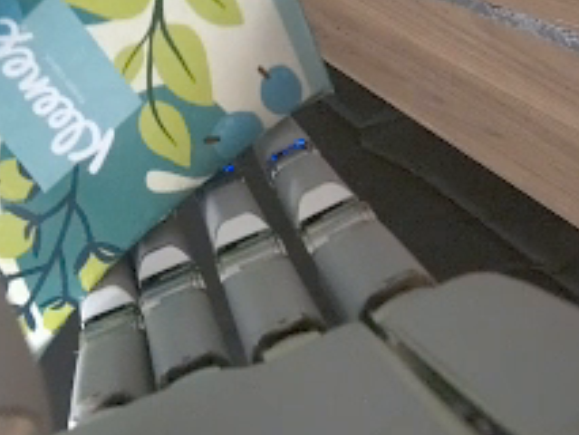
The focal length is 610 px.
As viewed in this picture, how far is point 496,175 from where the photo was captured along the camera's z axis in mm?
707

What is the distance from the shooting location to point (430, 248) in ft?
2.325

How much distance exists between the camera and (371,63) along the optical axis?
0.784m

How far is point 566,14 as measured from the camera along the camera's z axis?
0.407 meters

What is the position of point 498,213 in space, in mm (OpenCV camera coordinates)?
(210, -4, 687)

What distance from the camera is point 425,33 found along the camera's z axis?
1.945 ft

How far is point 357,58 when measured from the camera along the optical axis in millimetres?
810

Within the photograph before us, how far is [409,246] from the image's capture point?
28.46 inches

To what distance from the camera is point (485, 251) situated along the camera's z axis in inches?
26.63

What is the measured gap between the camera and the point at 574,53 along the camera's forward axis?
43.1 cm

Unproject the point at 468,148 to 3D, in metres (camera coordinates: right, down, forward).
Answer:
(0.189, -0.070, 0.720)
